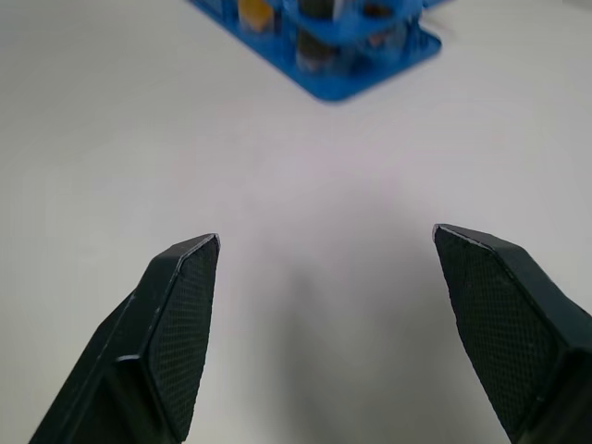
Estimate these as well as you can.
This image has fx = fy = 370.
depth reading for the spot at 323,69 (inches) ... 10
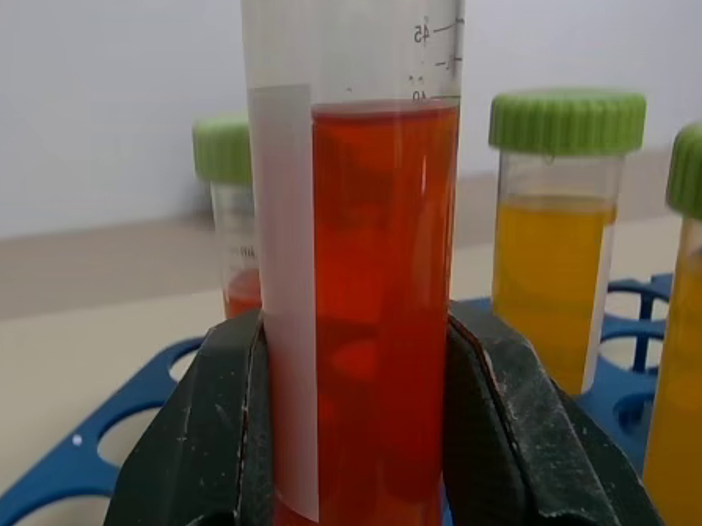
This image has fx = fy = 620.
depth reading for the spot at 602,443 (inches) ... 3
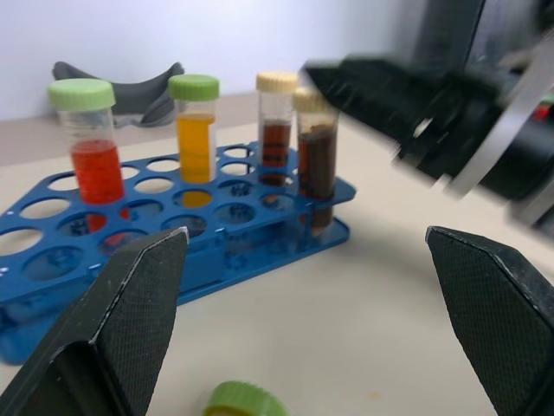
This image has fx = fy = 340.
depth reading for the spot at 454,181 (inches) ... 7
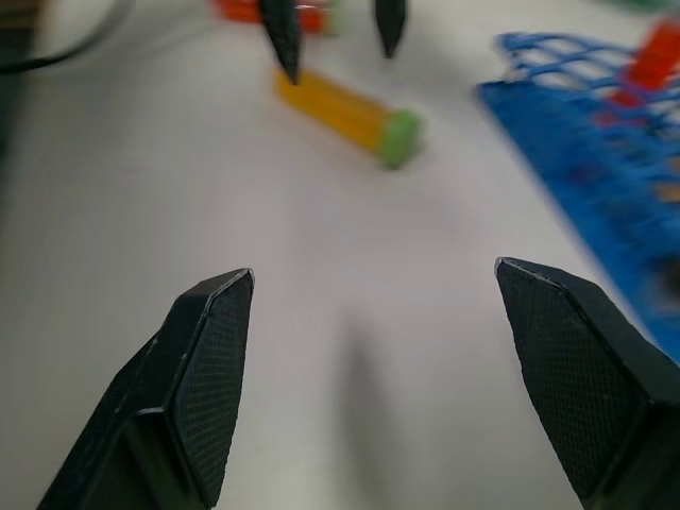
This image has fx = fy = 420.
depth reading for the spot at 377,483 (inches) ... 6
